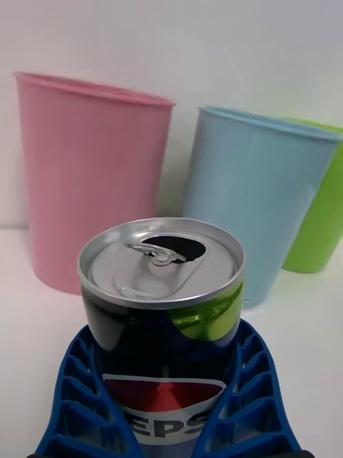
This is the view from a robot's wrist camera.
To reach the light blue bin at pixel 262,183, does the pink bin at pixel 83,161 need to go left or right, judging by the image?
right
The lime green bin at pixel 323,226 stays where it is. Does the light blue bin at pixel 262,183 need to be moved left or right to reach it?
right
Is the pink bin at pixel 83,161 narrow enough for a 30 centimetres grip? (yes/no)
yes
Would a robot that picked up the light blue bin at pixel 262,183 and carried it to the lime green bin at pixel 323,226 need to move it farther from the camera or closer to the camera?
farther
